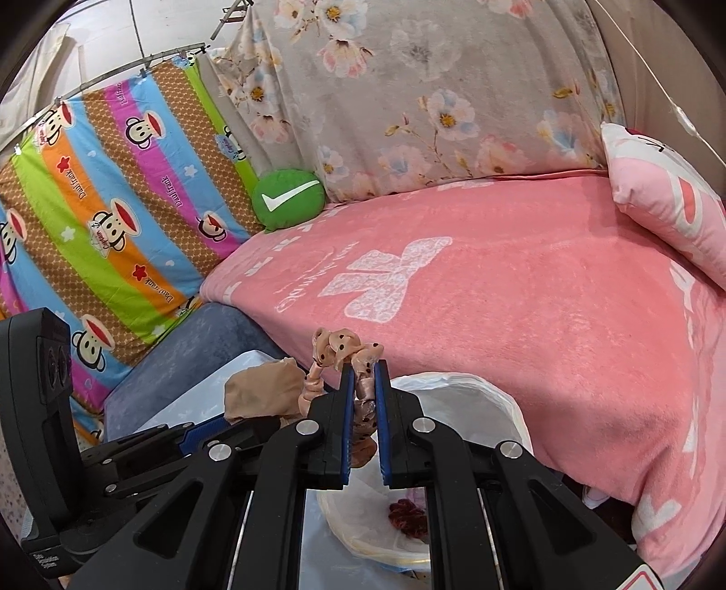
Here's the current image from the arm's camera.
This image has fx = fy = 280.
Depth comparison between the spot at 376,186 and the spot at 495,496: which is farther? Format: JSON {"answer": "spot at 376,186"}
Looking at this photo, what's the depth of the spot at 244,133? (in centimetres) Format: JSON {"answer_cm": 107.6}
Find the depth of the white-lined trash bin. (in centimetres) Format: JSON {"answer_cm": 33.8}
